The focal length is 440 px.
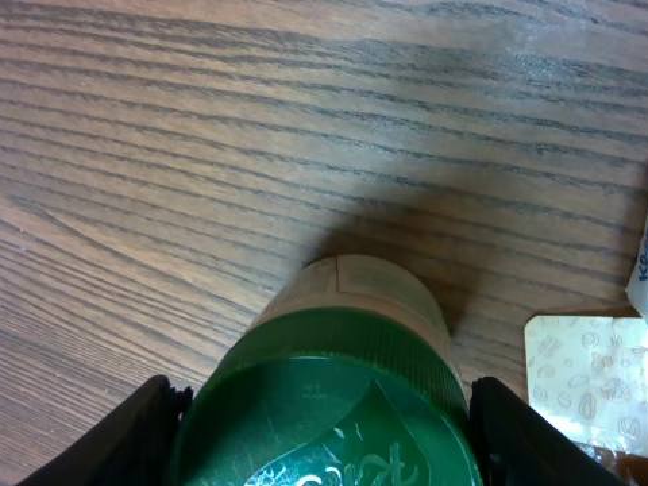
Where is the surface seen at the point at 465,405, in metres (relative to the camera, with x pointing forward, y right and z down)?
(0.088, 0.029, 0.033)

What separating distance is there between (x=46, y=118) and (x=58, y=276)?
0.231ft

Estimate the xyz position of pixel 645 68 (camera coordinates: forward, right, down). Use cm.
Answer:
(12.4, 9.5, -5.2)

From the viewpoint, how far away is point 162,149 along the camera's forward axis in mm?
172

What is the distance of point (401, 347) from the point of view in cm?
8.4

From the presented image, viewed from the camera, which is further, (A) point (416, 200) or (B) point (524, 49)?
(A) point (416, 200)

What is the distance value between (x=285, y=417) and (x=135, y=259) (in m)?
0.137

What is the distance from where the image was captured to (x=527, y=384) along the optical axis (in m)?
0.161

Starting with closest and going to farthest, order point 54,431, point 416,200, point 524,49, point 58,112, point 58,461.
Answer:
point 58,461
point 524,49
point 416,200
point 58,112
point 54,431

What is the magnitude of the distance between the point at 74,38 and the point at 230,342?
0.439 ft

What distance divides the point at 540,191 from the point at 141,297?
6.55 inches

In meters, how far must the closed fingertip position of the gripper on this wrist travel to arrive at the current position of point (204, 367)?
0.119

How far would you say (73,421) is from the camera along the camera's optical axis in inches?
9.06

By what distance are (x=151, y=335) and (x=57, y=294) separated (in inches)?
1.99

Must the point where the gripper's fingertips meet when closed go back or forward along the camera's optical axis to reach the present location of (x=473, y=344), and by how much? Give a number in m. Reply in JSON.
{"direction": "forward", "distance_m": 0.067}

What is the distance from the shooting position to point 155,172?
175 millimetres

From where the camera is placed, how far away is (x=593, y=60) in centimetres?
12.7

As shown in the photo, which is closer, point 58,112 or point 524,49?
point 524,49

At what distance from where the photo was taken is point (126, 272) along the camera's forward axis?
0.634 feet

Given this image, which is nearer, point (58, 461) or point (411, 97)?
point (58, 461)

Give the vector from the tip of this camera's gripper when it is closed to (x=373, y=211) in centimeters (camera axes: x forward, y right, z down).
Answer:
(6.2, 1.5, -4.6)

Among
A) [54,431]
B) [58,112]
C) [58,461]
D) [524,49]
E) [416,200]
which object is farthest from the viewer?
[54,431]

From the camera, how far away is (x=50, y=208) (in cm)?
19.4

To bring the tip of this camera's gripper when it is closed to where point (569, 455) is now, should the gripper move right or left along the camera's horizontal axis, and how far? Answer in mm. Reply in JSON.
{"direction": "right", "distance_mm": 32}

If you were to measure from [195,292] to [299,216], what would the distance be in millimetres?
59

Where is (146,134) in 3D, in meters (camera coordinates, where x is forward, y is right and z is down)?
(0.172, -0.069, -0.042)

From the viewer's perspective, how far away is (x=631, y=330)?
0.449 ft
